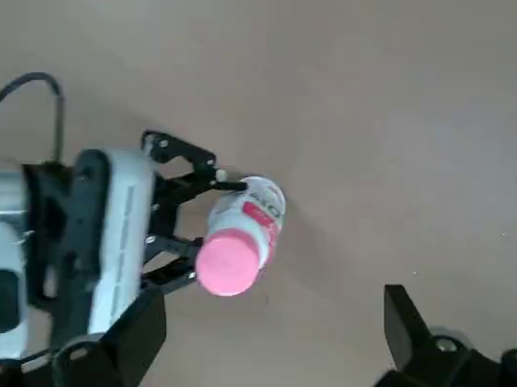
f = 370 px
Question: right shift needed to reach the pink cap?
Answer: no

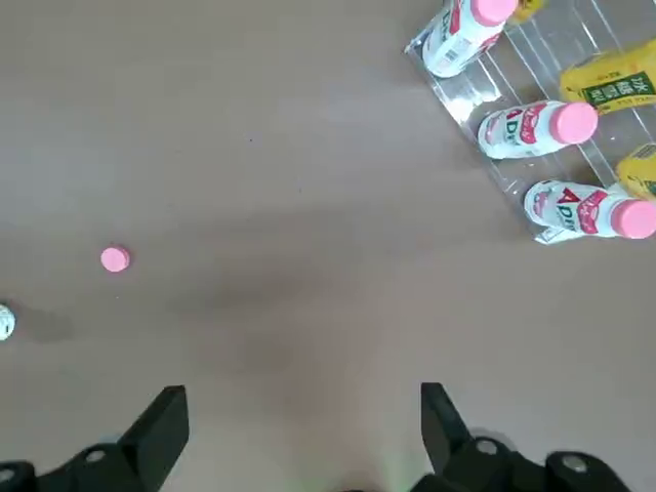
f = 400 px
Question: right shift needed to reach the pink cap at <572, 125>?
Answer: yes

